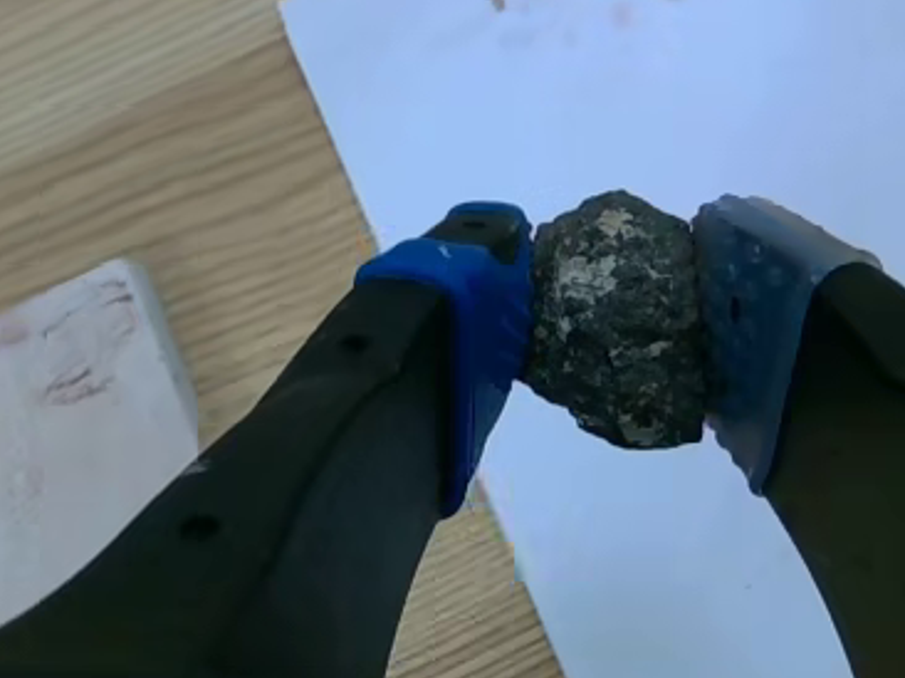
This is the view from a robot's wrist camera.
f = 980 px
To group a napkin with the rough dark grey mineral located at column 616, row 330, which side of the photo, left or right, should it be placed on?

right

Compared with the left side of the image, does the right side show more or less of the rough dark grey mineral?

more

